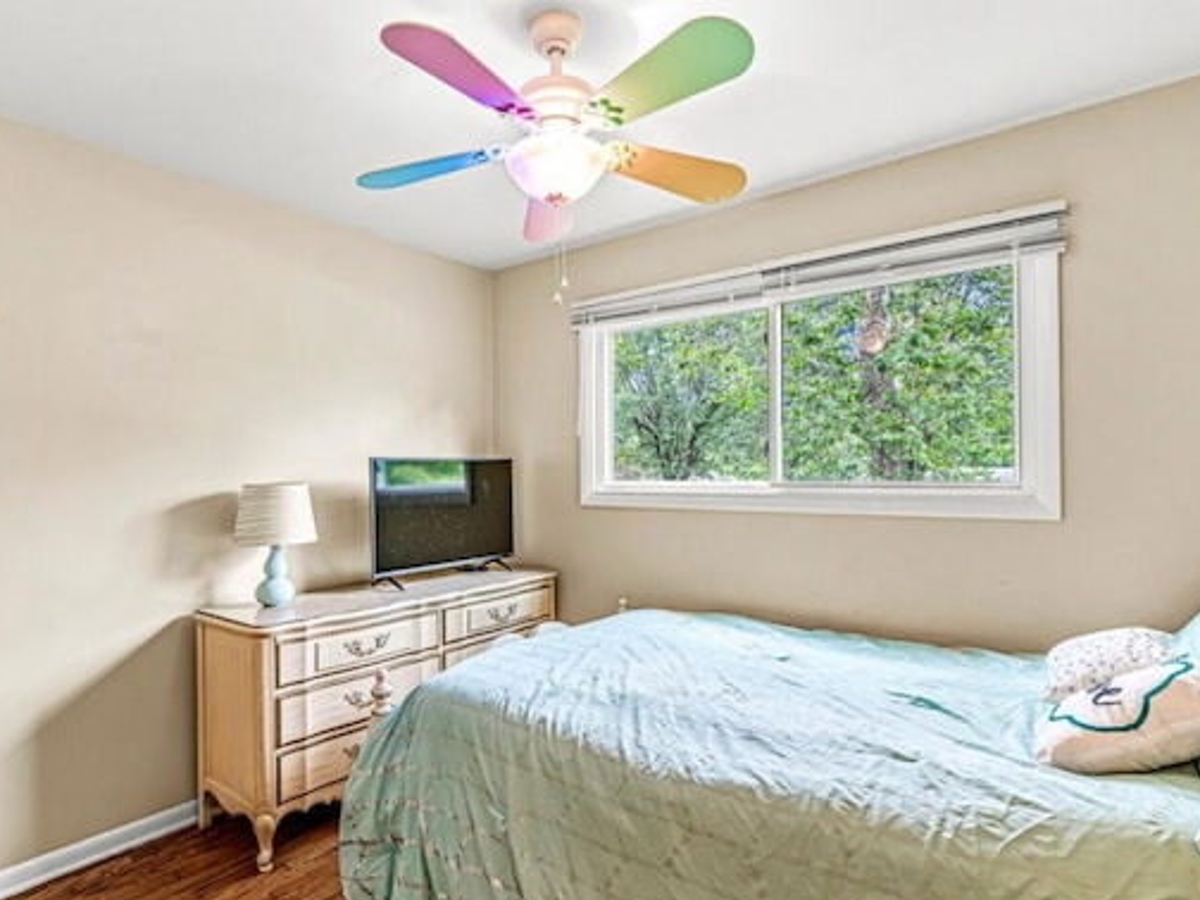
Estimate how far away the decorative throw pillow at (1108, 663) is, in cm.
167.2
